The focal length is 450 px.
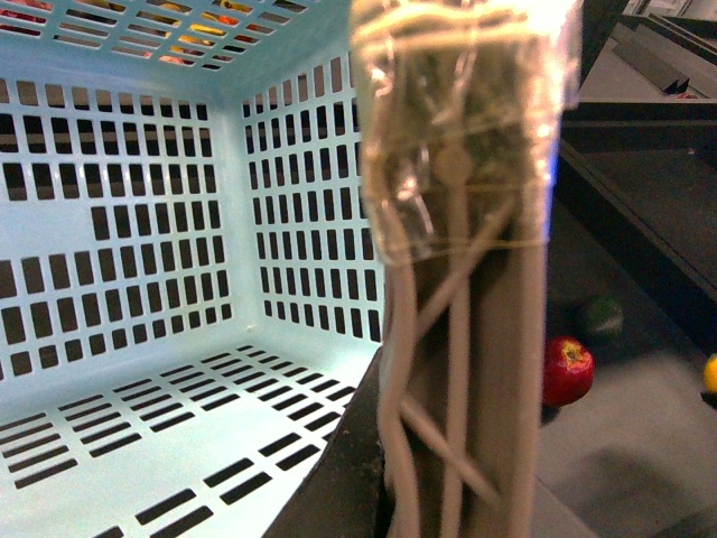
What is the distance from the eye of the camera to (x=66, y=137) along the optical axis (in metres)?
0.269

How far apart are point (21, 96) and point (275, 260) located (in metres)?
0.181

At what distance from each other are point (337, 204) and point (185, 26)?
0.126 metres

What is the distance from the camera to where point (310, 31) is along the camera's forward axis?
0.844 ft

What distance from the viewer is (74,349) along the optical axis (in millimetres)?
288

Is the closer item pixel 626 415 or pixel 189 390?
pixel 189 390

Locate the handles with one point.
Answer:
(472, 335)

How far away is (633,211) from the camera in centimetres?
81.3

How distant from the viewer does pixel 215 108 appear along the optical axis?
321mm

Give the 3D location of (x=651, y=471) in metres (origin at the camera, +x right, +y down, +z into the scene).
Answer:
(0.359, 0.240, 0.542)

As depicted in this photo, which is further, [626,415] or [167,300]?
[626,415]

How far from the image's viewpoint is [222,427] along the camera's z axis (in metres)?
0.241

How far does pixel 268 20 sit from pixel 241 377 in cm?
21.3

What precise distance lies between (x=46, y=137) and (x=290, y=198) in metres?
0.146

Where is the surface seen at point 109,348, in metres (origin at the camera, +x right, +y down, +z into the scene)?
(-0.167, 0.049, 0.298)

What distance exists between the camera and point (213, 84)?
0.318m

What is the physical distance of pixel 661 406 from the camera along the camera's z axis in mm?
625

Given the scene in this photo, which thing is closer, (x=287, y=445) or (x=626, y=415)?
(x=287, y=445)
